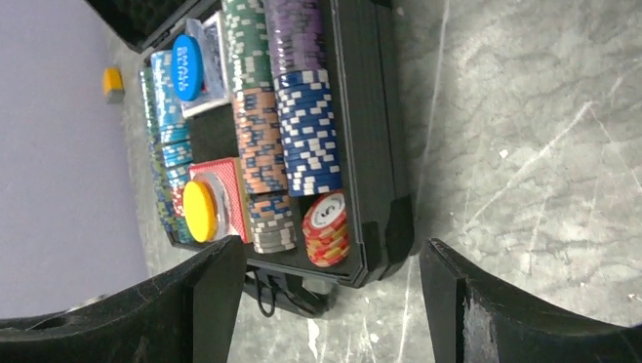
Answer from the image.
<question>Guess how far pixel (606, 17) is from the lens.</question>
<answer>Approx. 16.9 centimeters</answer>
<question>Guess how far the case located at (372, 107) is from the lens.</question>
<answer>Approx. 23.8 centimeters</answer>
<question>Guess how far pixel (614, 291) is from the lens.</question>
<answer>Approx. 17.7 centimeters</answer>
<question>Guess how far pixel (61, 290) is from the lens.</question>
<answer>Approx. 71.5 centimeters</answer>
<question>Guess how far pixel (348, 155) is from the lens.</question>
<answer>Approx. 22.9 centimeters</answer>
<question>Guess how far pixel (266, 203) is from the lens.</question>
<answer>Approx. 28.0 centimeters</answer>
